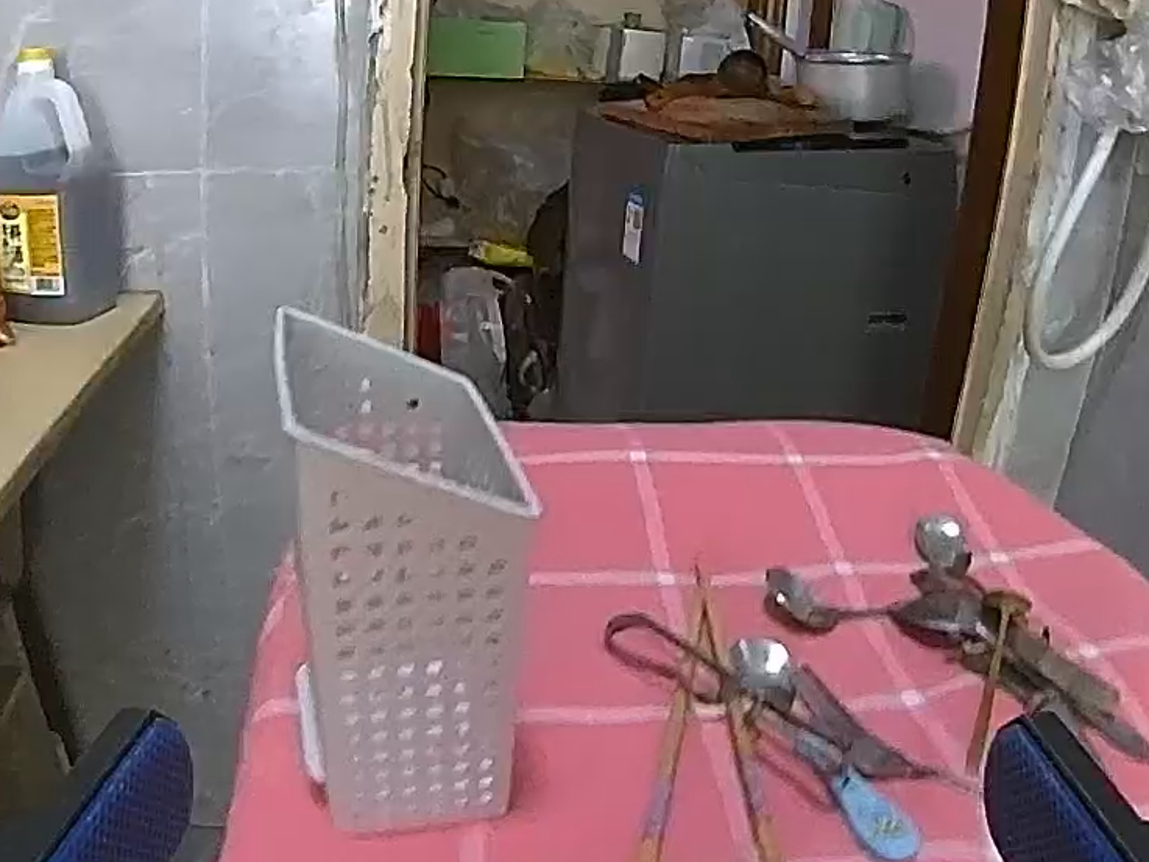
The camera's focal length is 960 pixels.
Before I pick it up, is the white perforated utensil basket seen at [418, 508] wider than 0.05 m?
A) Yes
B) No
A)
From end to end, how long is the white perforated utensil basket seen at [418, 508]?
A) 0.104 m
B) 0.182 m
B)
